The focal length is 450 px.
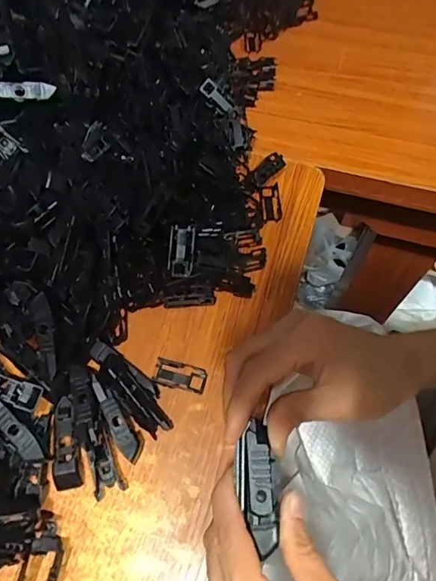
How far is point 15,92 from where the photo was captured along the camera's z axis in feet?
1.133

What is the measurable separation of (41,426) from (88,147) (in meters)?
0.229

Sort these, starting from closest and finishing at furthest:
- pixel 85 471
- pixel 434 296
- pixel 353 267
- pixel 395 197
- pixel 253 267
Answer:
pixel 85 471
pixel 253 267
pixel 395 197
pixel 353 267
pixel 434 296

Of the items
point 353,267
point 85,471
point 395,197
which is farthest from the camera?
point 353,267

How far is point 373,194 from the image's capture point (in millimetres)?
452

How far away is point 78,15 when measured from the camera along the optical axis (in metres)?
0.419

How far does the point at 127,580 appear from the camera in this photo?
29.5 cm

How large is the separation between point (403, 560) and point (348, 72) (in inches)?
18.43

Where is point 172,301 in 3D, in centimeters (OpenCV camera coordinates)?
(-3.7, 0.9, 36.7)

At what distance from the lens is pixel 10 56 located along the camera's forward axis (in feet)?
1.107

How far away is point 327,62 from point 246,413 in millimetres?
422

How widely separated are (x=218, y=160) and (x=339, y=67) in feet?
0.705

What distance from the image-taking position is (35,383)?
12.96 inches

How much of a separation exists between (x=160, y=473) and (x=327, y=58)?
1.497 ft

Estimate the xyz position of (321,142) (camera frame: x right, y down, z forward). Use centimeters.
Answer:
(10.4, -14.9, 45.4)

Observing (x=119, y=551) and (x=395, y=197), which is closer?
(x=119, y=551)

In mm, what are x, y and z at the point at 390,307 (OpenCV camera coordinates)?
(263, 25, 696)

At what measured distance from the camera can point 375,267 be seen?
623 mm

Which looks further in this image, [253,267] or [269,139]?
[269,139]

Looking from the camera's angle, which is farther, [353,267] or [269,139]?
[353,267]

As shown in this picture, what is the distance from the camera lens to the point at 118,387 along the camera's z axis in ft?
1.067

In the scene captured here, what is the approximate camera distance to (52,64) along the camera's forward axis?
382 millimetres

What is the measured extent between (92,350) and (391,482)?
0.241 m
